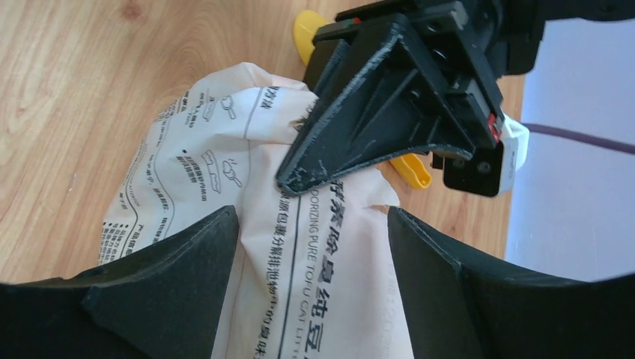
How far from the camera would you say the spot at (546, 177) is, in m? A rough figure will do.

That's 0.54 metres.

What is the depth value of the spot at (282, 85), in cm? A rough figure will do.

Close to 15 centimetres.

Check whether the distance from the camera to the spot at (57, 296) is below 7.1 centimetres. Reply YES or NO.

YES

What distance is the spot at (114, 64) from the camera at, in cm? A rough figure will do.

Close to 23 centimetres.

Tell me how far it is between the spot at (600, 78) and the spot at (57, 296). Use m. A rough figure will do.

Roughly 0.71 metres in a straight line.

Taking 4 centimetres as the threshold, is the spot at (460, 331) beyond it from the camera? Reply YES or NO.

YES

